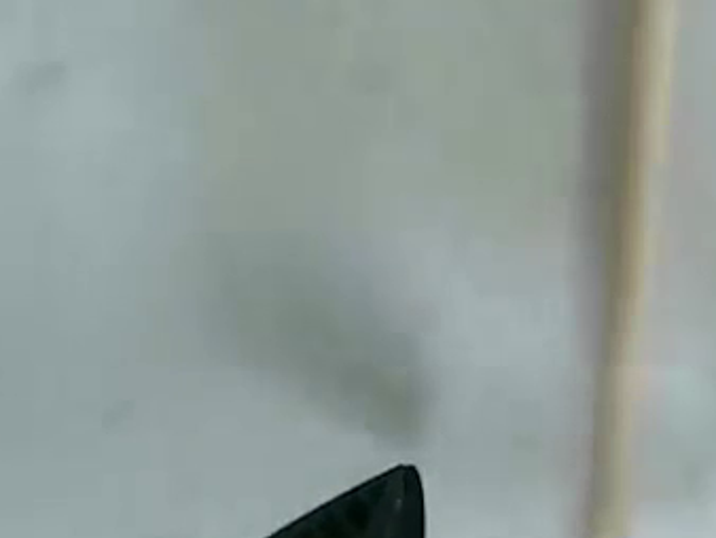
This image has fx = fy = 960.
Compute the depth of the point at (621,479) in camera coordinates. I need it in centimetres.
15.8
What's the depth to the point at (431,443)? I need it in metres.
0.155
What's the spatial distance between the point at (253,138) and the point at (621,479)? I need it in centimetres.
8.3
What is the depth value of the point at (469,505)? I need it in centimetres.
16.0
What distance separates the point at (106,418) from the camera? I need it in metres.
0.149
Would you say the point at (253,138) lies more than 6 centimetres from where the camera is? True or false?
true
